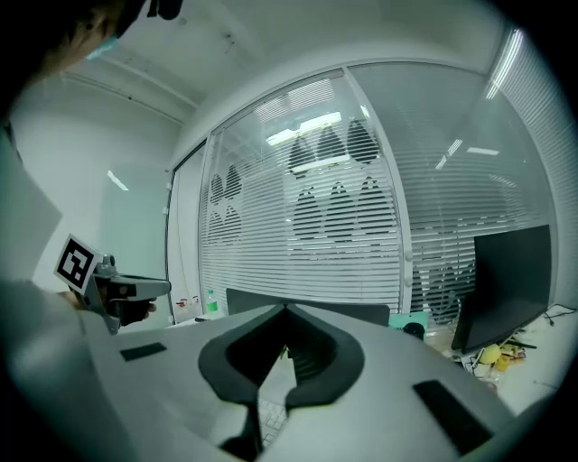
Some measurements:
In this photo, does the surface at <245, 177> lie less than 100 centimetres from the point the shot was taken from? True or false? True
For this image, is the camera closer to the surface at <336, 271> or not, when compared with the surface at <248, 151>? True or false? True
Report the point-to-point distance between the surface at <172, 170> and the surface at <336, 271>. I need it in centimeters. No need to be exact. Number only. 218
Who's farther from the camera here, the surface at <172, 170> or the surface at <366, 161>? surface at <172, 170>
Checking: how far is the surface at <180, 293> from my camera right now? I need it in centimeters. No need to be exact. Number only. 140
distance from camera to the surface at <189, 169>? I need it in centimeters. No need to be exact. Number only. 130
